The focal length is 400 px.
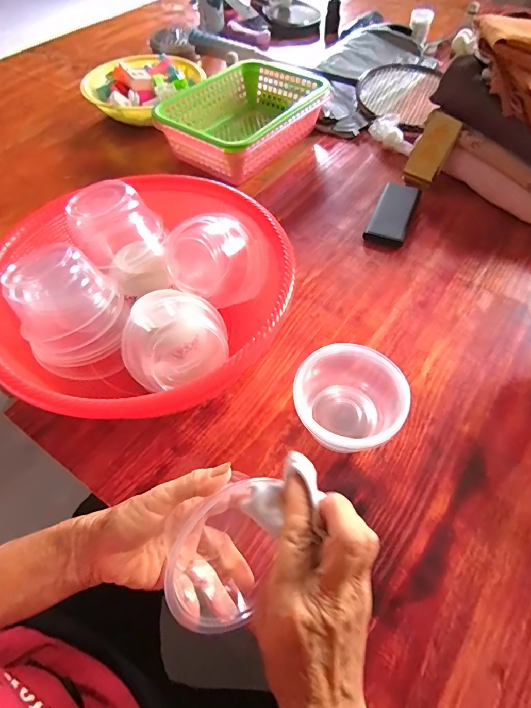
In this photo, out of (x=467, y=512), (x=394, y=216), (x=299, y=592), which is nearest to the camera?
(x=299, y=592)

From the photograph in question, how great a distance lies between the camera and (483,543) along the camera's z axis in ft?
1.299

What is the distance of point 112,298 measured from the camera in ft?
1.501

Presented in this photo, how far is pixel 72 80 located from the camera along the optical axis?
1.050 meters

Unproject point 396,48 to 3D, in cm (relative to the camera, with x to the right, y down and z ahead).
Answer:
(32.9, -76.7, 100.2)

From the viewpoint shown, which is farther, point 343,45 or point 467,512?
point 343,45

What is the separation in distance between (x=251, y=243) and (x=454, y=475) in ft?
1.187

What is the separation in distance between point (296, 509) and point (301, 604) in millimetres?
52

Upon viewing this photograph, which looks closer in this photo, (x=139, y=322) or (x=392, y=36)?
(x=139, y=322)

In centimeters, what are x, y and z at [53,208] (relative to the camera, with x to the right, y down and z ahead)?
(-27.4, -18.8, 51.7)

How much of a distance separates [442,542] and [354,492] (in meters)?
0.094

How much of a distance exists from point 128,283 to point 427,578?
457mm

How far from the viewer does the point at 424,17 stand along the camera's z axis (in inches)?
40.89

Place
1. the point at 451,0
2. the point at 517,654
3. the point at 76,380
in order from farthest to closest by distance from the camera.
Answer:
the point at 451,0 → the point at 76,380 → the point at 517,654

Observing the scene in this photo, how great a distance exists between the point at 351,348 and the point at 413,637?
0.273 m

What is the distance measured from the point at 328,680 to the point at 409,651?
169 millimetres

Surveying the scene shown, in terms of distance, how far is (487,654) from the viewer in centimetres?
34.9

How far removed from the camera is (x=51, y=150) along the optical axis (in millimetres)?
832

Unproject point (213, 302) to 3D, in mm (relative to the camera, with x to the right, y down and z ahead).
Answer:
(-66, -65, 506)

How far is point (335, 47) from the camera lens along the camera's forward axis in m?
1.049

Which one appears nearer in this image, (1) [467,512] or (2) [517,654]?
(2) [517,654]

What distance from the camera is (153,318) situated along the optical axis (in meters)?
0.435

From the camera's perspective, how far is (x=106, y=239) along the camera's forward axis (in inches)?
20.03
